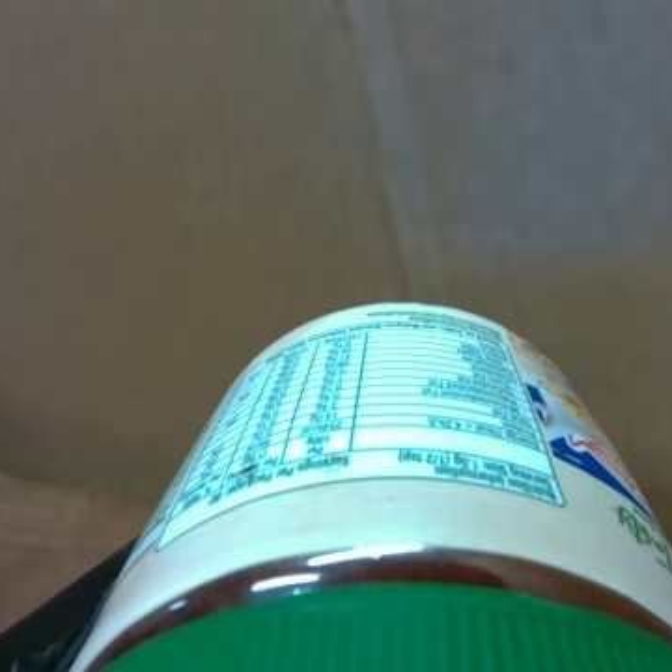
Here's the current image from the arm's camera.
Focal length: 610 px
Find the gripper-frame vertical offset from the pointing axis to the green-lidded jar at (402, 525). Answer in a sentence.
In the tool frame, the up-or-down offset from the tool line to the green-lidded jar at (402, 525) is 3.1 cm up.
